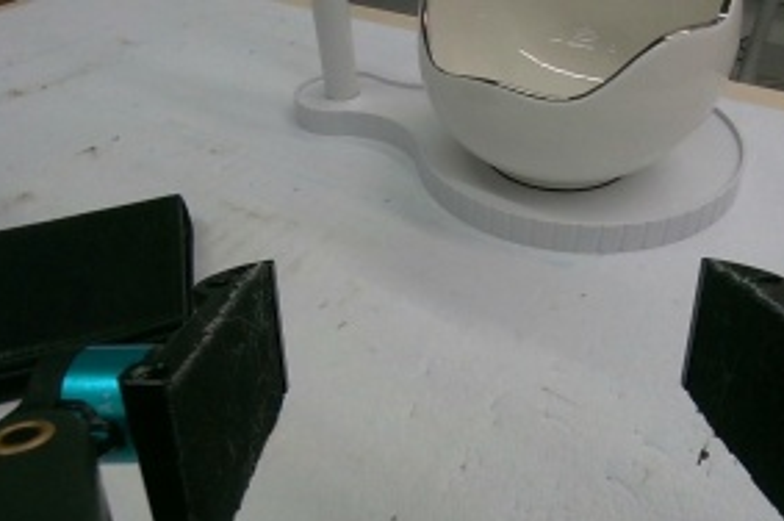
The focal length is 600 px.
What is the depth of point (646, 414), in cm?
20.6
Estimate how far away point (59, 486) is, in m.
0.060
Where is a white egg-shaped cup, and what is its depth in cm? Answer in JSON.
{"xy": [560, 103], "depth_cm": 22.3}
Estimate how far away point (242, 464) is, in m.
0.092
